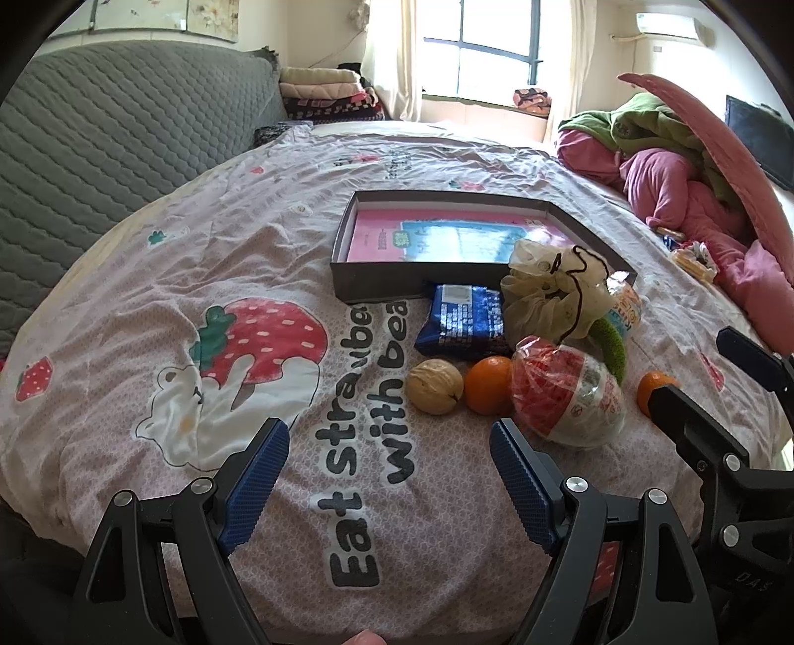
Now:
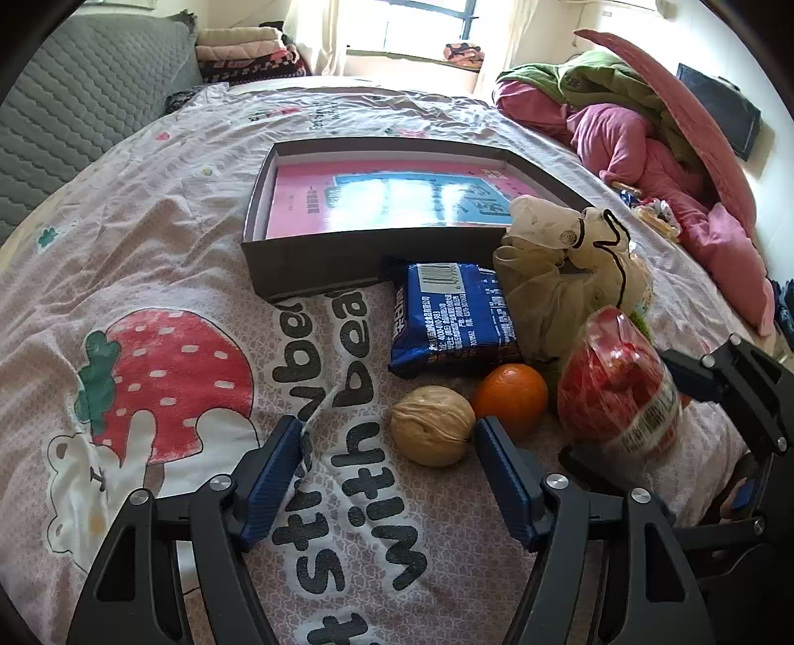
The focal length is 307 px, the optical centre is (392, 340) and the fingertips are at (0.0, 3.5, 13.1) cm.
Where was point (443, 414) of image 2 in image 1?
[434, 375]
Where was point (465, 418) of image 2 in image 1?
[450, 380]
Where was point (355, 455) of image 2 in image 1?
[382, 396]
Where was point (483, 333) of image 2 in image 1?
[478, 328]
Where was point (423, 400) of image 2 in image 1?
[425, 366]
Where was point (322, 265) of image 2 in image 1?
[380, 281]
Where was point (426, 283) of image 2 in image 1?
[446, 296]
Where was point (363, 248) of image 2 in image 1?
[411, 273]
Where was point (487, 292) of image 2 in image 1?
[489, 305]
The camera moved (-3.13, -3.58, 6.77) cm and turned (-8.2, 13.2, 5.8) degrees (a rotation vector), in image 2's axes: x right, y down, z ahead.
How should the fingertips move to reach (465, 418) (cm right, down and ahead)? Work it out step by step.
Same point in image 1: (450, 380)
Lens distortion: small
Without the rotation = (450, 380) rotated by (8.2, -13.2, -5.8) degrees = (380, 333)
Parallax in x = 380 - 465 = -85 px
Pixels from centre = 380 - 392 = -12 px
Depth = (focal length · move right - pixels from centre · move ahead) / parallax = (307 · (-3.13) - (-12) · 6.77) / (-85) = (-960.91 - (-81.24)) / (-85) = -879.67 / (-85) = 10.3 cm
Right of the camera = (x - centre x) · depth / focal length = (465 - 392) · 10.3 / 307 = 2.4 cm
Down from the camera = (y - centre y) · depth / focal length = (418 - 340) · 10.3 / 307 = 2.6 cm
From the fingertips = (right, down, depth) - fingertips = (2.4, 2.6, 10.3) - (0.0, 3.5, 13.1) = (2.4, -0.9, -2.8) cm
Would the fingertips close on that exact spot? maybe
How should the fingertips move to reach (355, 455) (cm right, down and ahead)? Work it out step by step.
Same point in image 1: (382, 396)
Lens distortion: small
Without the rotation = (382, 396) rotated by (8.2, -13.2, -5.8) degrees = (314, 357)
Parallax in y = 357 - 455 = -98 px
Pixels from centre = 357 - 340 = 17 px
Depth = (focal length · move down - pixels from centre · move ahead) / parallax = (307 · (-3.58) - 17 · 6.77) / (-98) = (-1099.06 - 115.09) / (-98) = -1214.15 / (-98) = 12.4 cm
Right of the camera ≈ -1.6 cm
Down from the camera ≈ 4.9 cm
From the fingertips = (right, down, depth) - fingertips = (-1.6, 4.9, 12.4) - (0.0, 3.5, 13.1) = (-1.6, 1.4, -0.7) cm
Would the fingertips close on that exact spot? maybe
